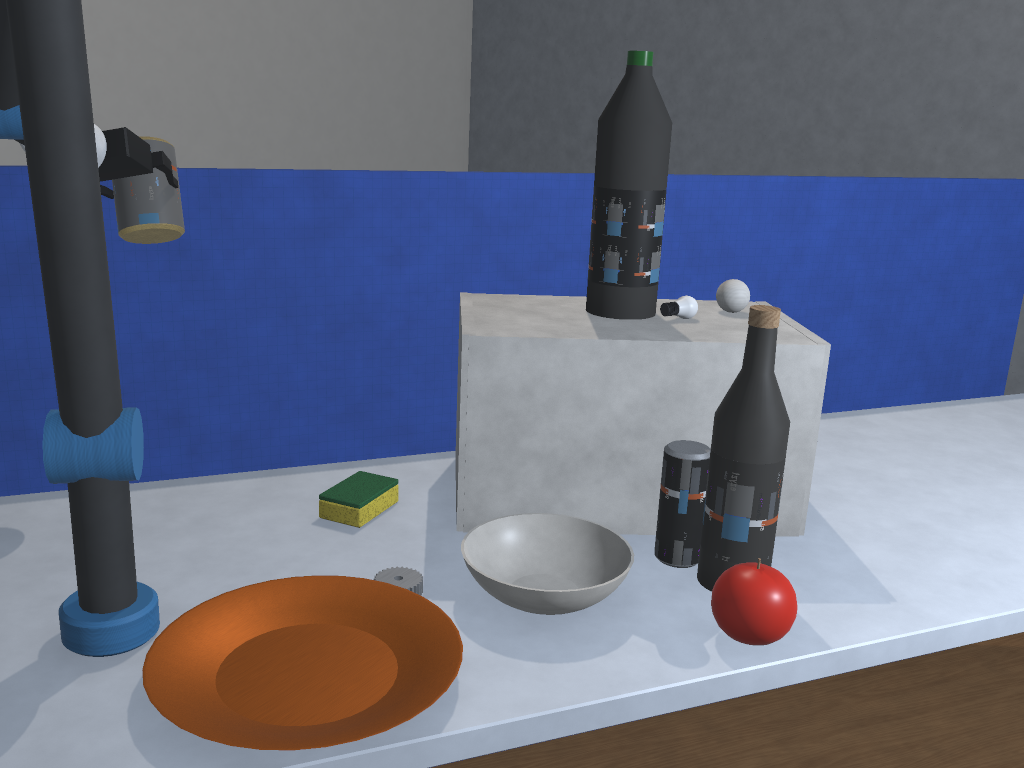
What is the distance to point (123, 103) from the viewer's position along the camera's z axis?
3.70 metres

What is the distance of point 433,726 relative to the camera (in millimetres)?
780

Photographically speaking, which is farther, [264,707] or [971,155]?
[971,155]

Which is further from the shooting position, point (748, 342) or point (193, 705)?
point (748, 342)

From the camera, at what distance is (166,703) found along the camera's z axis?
75.9 cm

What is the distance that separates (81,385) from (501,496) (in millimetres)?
491

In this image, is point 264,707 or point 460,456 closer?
point 264,707

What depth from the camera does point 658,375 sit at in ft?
3.56

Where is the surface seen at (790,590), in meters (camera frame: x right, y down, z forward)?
(0.260, 0.193, 0.900)

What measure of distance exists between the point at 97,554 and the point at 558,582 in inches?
17.69

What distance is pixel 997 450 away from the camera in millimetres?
1487

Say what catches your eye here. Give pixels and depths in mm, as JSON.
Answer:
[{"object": "bowl", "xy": [547, 561], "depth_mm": 1045}]

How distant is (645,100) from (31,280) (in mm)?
788

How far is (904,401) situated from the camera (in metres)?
1.84

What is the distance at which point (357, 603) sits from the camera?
0.94 meters

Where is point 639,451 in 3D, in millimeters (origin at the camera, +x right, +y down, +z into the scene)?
(147, 78, 1112)

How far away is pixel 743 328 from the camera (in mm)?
1154

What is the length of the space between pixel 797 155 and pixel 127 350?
3211 mm
